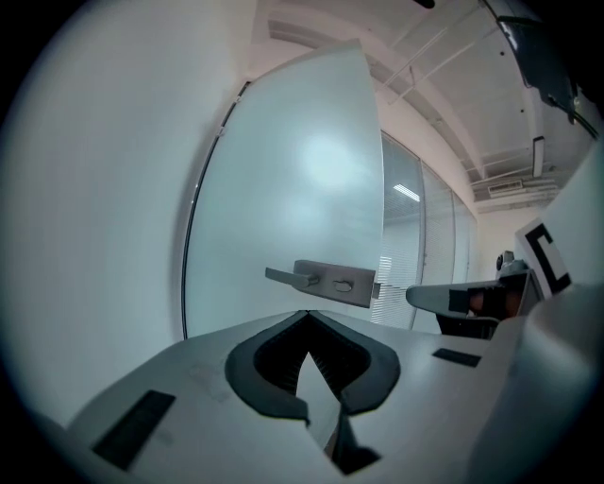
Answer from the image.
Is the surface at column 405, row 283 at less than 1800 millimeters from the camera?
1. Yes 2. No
1
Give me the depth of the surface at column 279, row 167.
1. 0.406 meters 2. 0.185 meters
1
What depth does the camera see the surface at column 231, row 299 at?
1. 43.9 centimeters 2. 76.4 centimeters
1
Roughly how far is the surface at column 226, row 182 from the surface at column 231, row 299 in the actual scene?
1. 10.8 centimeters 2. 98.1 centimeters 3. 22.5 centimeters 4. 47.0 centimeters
4
